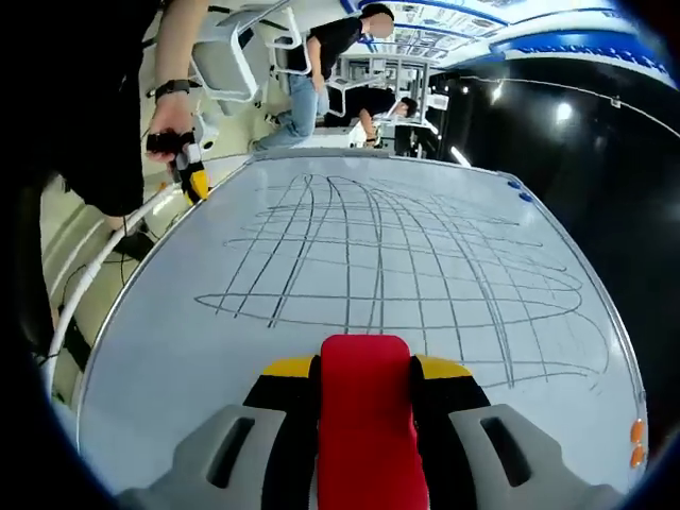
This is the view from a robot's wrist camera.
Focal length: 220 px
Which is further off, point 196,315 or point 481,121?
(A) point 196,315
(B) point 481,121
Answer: B
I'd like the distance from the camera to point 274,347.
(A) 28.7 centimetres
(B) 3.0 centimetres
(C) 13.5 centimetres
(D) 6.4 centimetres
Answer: C
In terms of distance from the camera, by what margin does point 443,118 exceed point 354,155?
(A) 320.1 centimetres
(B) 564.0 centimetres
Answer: A
